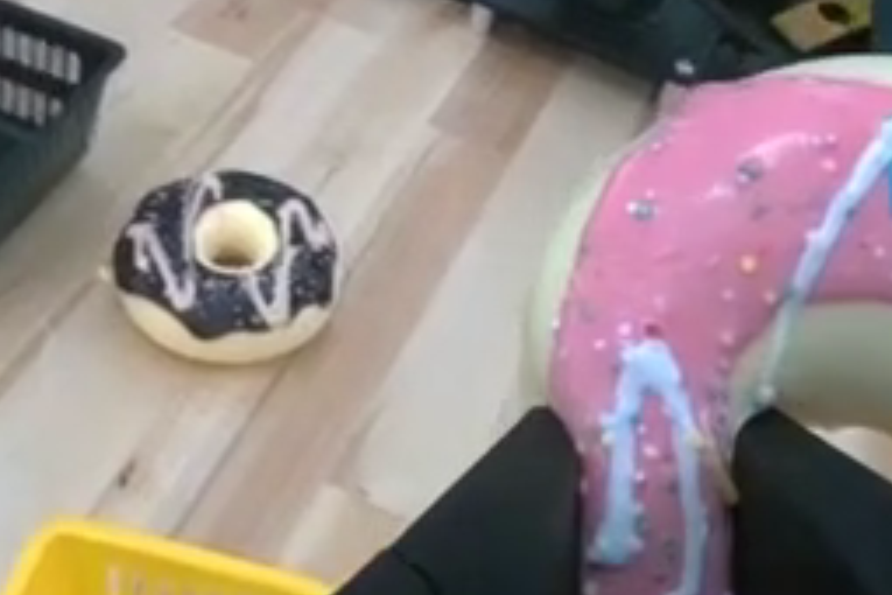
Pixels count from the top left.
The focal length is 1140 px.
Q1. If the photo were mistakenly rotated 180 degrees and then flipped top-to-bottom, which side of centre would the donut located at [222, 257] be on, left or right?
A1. right

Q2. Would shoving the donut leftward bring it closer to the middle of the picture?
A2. no

